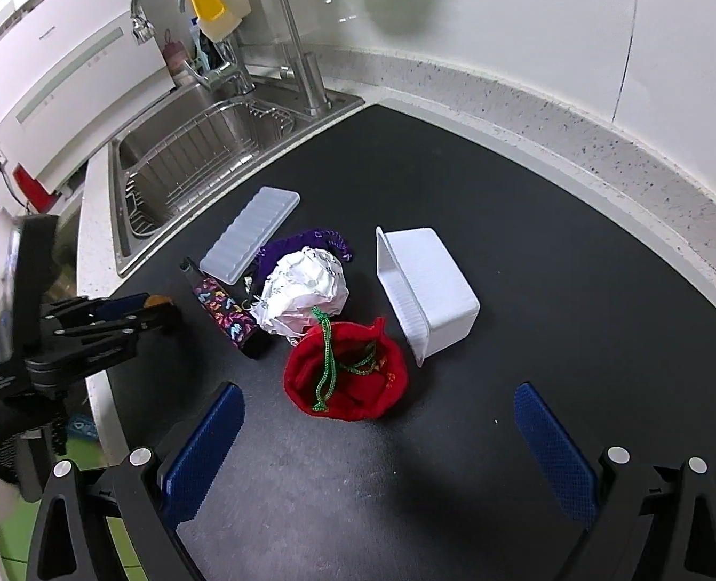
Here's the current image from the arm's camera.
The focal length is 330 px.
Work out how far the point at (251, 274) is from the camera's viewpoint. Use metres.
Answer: 0.267 metres.
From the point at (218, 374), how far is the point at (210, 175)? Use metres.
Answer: 0.548 metres.
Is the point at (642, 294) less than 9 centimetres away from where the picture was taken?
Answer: No.
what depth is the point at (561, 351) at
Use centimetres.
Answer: 18.4 centimetres.
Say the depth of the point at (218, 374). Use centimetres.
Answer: 22.7 centimetres.
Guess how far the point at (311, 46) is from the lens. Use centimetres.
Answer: 47.9 centimetres.
